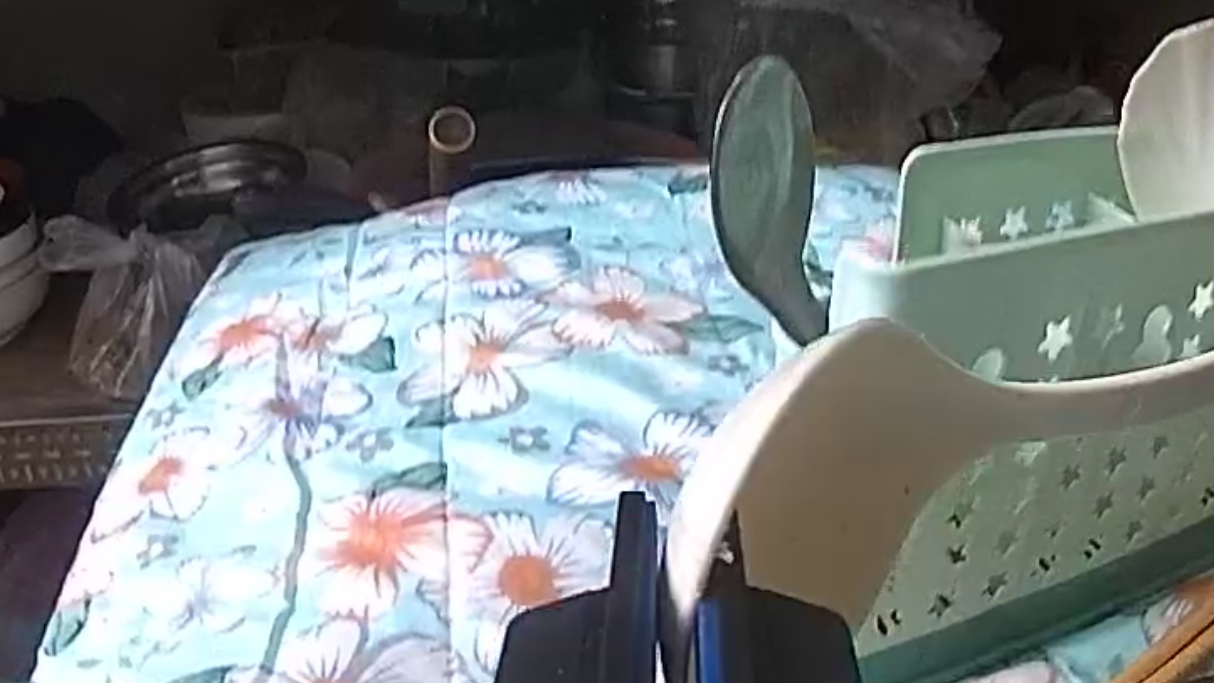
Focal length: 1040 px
1. How long is the metal spoon located at [767, 143] please?
6.4 centimetres
2. What's the z-distance of the floral cloth located at [394, 424] from the camera?
38.3 centimetres
3. Looking at this photo, what's the depth of the metal spoon located at [767, 143]?
24.1 centimetres
